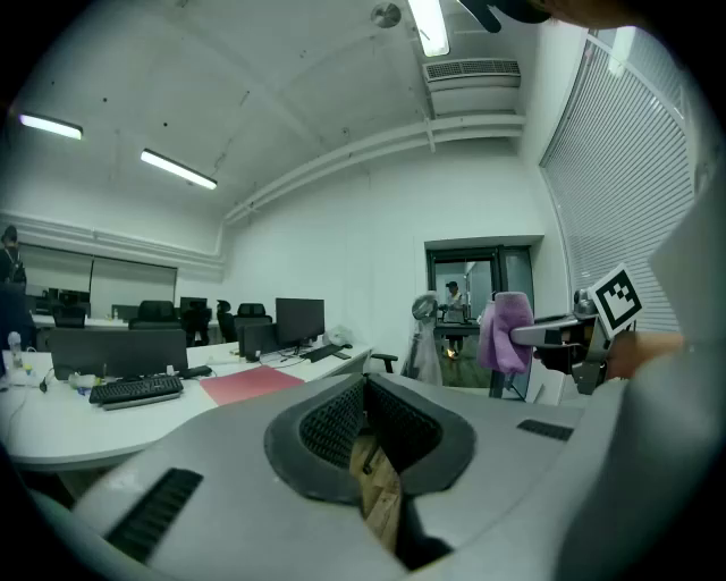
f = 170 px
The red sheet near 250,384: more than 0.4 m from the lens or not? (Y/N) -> Y
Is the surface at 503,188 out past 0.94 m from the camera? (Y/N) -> Y
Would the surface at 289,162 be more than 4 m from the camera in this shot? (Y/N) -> N
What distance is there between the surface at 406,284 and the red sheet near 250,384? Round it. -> 1.5 m
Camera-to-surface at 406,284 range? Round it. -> 1.7 m
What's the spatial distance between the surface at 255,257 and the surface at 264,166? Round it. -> 1.6 m
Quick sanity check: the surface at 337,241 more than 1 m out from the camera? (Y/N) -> Y
